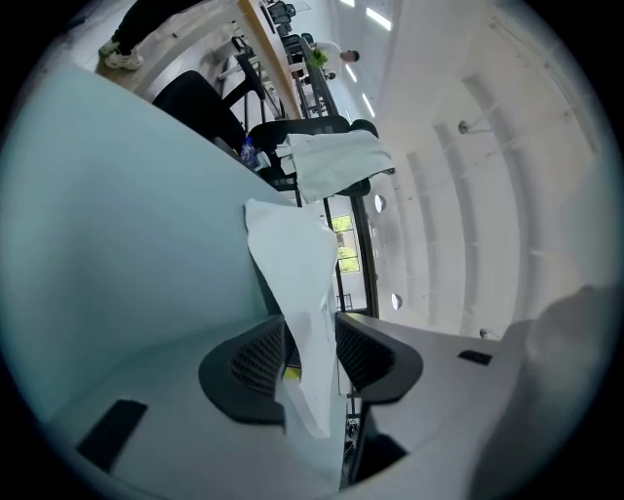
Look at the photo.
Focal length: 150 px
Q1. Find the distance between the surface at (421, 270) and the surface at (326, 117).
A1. It comes to 545.7cm.

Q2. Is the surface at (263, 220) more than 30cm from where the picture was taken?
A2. No.

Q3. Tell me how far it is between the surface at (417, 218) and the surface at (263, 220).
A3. Roughly 545.9cm in a straight line.

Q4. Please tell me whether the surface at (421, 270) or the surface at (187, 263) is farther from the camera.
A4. The surface at (421, 270) sits farther back.

